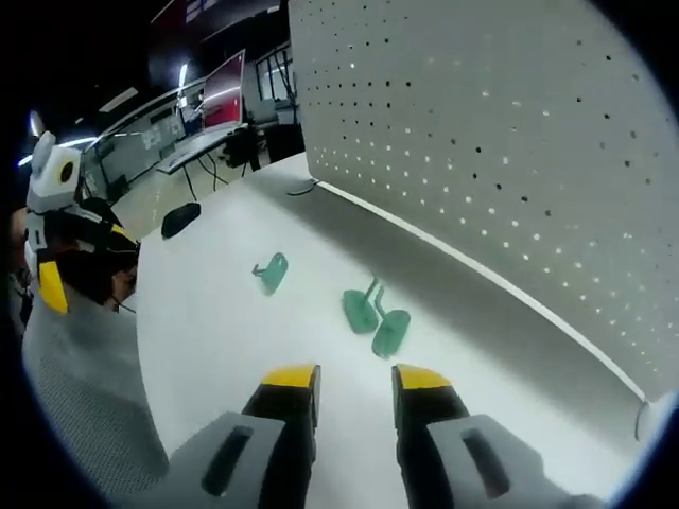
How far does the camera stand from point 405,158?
0.22m

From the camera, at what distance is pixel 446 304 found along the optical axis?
200mm

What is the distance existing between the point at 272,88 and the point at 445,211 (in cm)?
599.9

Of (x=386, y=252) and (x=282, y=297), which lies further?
(x=386, y=252)

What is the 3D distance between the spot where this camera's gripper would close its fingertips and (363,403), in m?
0.05

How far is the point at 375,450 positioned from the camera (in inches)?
4.55

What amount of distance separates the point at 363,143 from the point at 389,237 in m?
0.12

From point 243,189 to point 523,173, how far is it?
18.86 inches

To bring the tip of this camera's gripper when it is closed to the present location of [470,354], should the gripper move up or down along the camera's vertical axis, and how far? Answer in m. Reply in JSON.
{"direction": "down", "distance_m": 0.025}

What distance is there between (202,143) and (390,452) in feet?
2.50

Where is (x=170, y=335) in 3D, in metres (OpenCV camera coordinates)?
(-0.210, 0.086, 0.183)

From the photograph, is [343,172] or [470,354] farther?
[343,172]

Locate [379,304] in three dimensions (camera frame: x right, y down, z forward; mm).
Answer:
(25, 41, 206)

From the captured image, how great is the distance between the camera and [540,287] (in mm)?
165

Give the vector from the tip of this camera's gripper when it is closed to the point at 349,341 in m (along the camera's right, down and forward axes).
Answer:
(-0.014, 0.013, 0.054)

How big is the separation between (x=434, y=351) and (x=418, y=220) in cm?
15.4

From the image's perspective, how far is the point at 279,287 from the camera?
22.9 centimetres

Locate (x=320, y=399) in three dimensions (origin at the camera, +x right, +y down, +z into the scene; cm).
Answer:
(-2.4, 10.6, 14.7)

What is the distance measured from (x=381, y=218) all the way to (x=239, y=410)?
279 millimetres

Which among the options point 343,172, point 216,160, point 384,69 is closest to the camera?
point 384,69

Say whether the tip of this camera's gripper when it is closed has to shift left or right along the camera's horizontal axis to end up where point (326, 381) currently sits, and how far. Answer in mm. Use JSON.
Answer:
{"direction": "left", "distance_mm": 32}

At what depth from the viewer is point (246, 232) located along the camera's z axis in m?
0.30

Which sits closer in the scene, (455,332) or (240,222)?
(455,332)

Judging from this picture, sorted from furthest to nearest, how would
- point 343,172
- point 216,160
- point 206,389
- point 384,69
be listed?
1. point 216,160
2. point 343,172
3. point 384,69
4. point 206,389

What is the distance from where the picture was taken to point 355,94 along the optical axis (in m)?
0.21

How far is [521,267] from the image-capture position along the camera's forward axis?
17.7cm

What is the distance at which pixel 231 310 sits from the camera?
210mm
